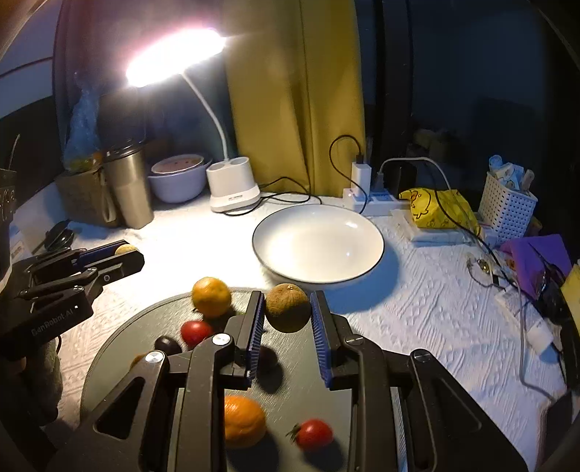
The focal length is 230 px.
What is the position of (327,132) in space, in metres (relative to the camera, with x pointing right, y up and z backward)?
(0.071, 0.195, -0.390)

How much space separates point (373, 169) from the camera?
1.419ft

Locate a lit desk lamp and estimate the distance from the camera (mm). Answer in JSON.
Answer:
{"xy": [235, 187], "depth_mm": 446}

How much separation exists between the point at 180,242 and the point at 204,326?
197mm

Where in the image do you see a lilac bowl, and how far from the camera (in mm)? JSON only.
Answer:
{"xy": [178, 180], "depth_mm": 396}

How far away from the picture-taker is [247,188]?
1.501 ft

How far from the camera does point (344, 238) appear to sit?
335 millimetres

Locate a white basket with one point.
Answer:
(506,203)

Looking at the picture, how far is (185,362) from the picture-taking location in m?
0.07

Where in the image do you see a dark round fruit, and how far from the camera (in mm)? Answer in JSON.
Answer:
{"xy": [166, 344], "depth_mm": 170}

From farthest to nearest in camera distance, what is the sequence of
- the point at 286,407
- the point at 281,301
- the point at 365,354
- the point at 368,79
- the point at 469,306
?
the point at 368,79 > the point at 469,306 > the point at 286,407 > the point at 281,301 > the point at 365,354

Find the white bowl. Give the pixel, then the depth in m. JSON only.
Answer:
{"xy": [318, 243], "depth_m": 0.329}

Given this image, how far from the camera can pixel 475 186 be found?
448mm

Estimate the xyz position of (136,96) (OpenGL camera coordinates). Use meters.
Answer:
(-0.376, 0.346, -0.378)

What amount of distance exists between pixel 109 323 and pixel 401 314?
14.04 inches

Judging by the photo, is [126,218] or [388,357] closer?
[388,357]

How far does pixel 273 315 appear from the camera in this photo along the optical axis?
0.11 metres

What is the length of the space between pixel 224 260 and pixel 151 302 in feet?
0.39

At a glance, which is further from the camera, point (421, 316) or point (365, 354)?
point (421, 316)

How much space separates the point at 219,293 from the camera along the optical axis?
0.693ft

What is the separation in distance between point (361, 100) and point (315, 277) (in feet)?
0.98

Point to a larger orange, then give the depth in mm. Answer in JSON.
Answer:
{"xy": [243, 421], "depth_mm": 108}

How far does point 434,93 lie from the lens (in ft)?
1.12
